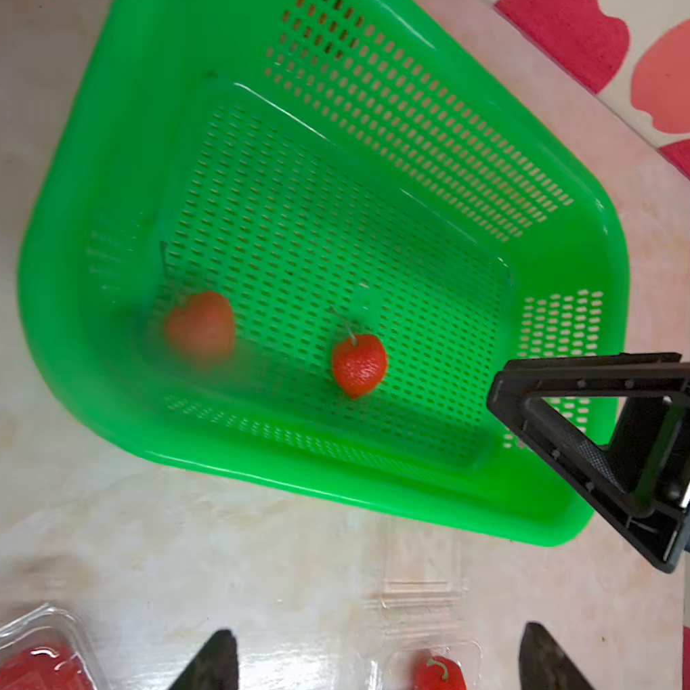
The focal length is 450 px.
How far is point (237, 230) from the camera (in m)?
0.294
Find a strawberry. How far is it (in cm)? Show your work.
Position in the image: (441, 684)
Opposite edges: (414, 688), (466, 688)
Span in pixels = 466 - 414 = 52 px
True span ≈ 3.9 cm
Depth = focal length * true span / span in pixels = 450 * 3.9 / 52 = 33.8 cm
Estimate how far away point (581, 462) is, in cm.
18.9
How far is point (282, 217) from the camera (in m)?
0.311
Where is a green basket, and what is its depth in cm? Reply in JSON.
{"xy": [301, 162], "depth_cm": 31.9}
